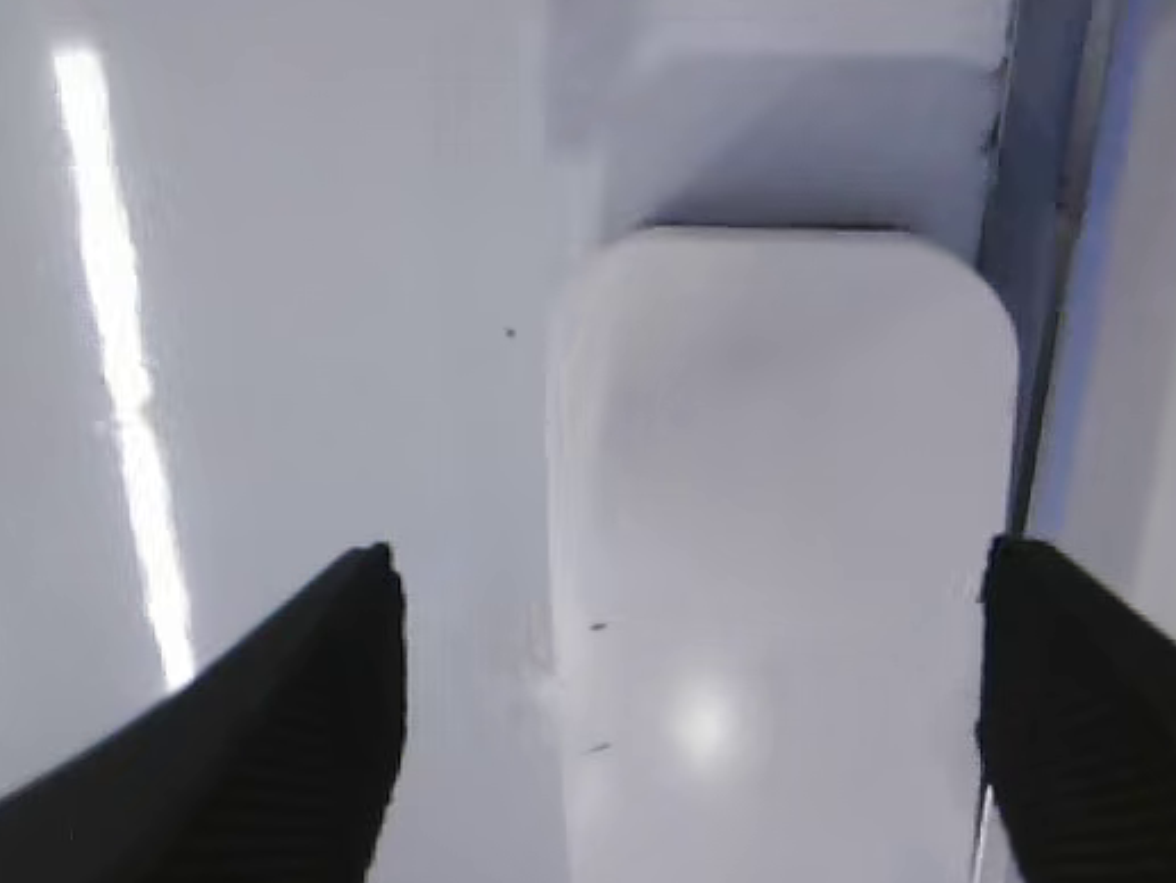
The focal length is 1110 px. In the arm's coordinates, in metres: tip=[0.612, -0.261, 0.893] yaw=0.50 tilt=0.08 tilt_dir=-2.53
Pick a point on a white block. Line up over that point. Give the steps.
White block: at (779, 581)
Where the gripper would land: (703, 451)
Offset right in the image ≈ 0.012 m
Offset up in the image ≈ -0.020 m
Image right, in the arm's axes = (cos(yaw), sin(yaw)) = (cos(0.50), sin(0.50)) = (0.878, 0.479)
Image up, in the arm's axes = (-sin(yaw), cos(yaw)) = (-0.479, 0.878)
Move = offset right · image right + offset up · image up = 0.012 · (0.878, 0.479) + (-0.020) · (-0.479, 0.878) = (0.020, -0.012) m
Target = tip + move = (0.612, -0.261) + (0.020, -0.012) = (0.632, -0.273) m
Length of the move = √(0.020² + (-0.012)²) = 0.023 m
Lined up to begin with (within 0.02 m)? 0.023 ≥ 0.02, so no
